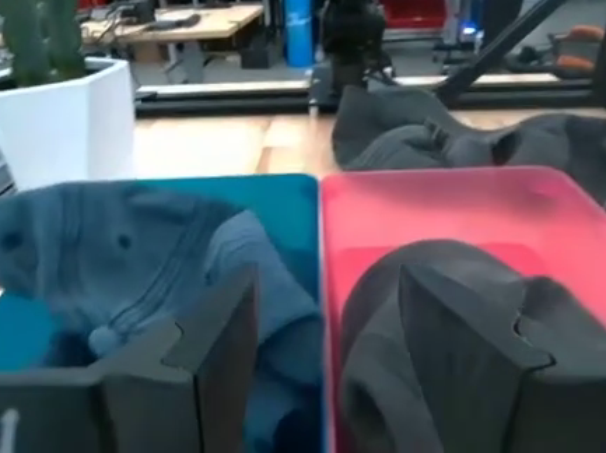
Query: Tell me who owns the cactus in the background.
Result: Can't tell from the photo.
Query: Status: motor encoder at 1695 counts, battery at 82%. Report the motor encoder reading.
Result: 1695 counts
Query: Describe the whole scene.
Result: Two trays, one blue and one pink, sit side by side on a wooden surface, with a blue cap in the left one and a dark grey fabric item in the right one. Dark gripper fingers reach in from the bottom, and more dark grey fabric lies behind the trays. A cactus in a white pot stands at the left, with a desk and other equipment in the blurry background.
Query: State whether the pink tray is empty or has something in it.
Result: The pink tray has something in it.
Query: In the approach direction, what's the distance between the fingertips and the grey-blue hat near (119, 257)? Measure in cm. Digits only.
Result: 13.1
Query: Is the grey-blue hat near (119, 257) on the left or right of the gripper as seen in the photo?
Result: left
